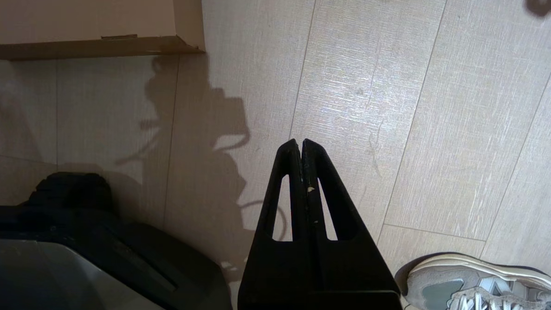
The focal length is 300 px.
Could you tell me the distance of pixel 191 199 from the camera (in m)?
0.55

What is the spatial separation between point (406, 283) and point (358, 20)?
496mm

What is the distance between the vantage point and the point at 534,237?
0.55 m

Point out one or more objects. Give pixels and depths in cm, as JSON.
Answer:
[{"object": "grey-and-white sneaker", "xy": [481, 290], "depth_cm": 53.4}]

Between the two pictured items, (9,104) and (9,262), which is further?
(9,104)

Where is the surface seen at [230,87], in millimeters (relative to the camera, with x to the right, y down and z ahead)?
(-76, -111, 498)

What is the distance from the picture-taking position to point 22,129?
51.9cm

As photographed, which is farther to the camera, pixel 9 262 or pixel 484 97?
pixel 484 97

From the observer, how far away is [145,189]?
1.794ft

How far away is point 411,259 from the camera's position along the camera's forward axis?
57.4 centimetres

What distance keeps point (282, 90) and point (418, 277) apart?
1.406 ft

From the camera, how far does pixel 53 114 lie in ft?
1.68

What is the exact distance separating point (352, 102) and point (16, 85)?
0.56 m

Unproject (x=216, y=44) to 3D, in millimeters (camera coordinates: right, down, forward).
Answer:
(-94, -176, 480)

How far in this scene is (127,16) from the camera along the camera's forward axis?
0.35 m

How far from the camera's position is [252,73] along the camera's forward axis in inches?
19.35

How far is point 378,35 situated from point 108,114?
1.530 feet
